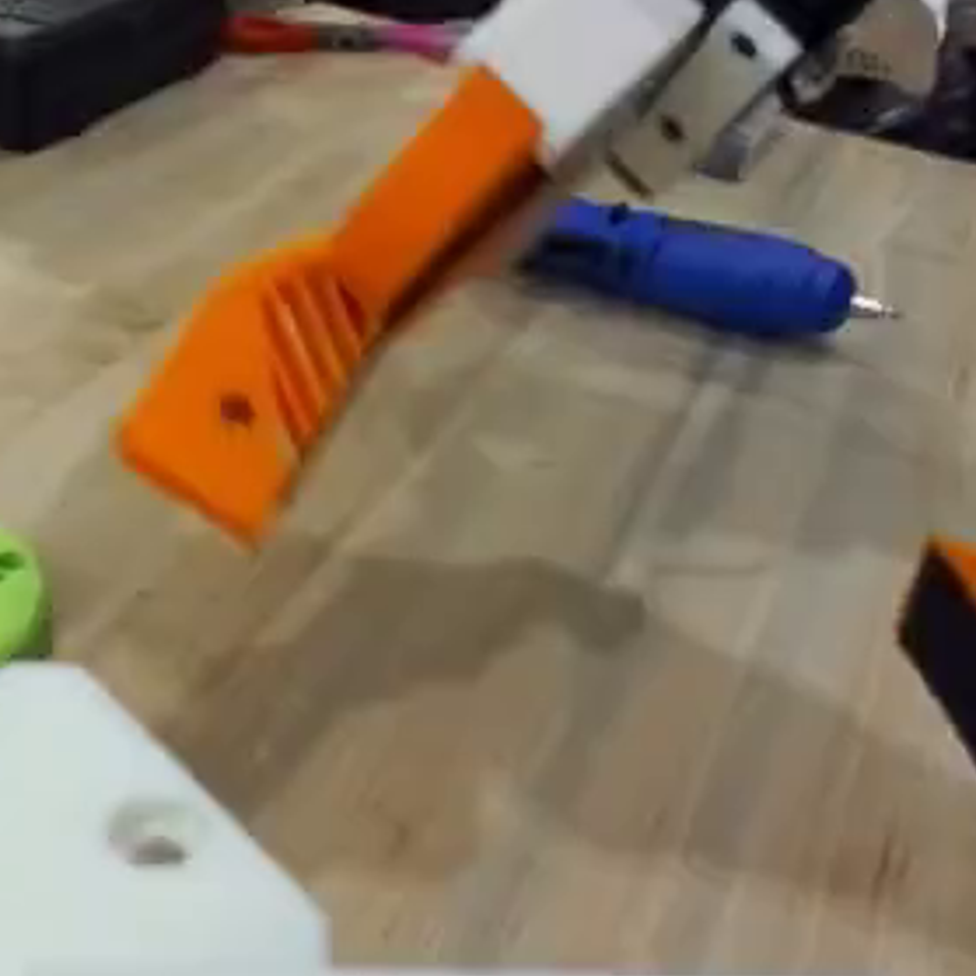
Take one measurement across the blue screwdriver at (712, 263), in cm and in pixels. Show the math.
Physical span ≈ 4.4 cm
Edge pixels: (701, 321), (720, 228)
Apparent span = √((720 − 701)² + (321 − 228)²) = 95 px
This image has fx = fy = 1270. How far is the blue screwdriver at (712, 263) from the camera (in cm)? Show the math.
Distance from the camera = focal length × physical span / apparent span = 1270 × 4.4 / 95 = 58.8 cm
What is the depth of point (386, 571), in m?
0.45
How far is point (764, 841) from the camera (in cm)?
37.0
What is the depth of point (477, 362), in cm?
57.7
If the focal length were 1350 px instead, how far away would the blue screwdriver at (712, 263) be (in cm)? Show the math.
Distance from the camera = focal length × physical span / apparent span = 1350 × 4.4 / 95 = 62.5 cm
